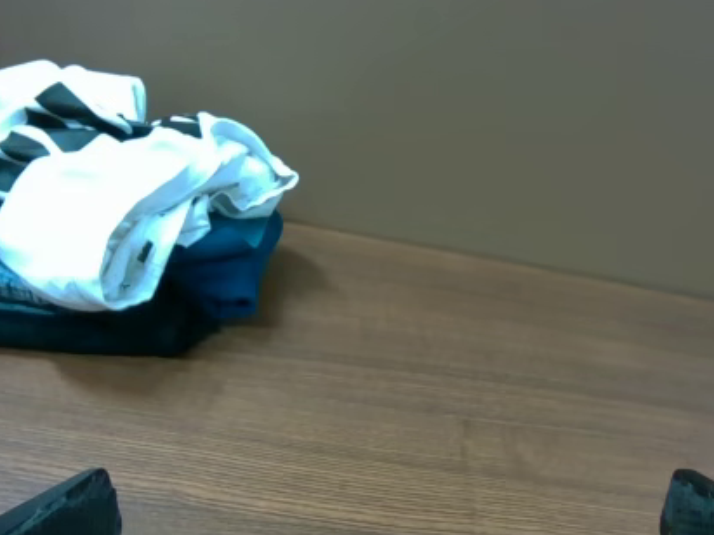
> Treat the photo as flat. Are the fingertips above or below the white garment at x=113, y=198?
below
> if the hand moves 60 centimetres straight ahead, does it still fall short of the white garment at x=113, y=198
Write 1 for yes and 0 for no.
0
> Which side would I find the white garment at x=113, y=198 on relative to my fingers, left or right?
left
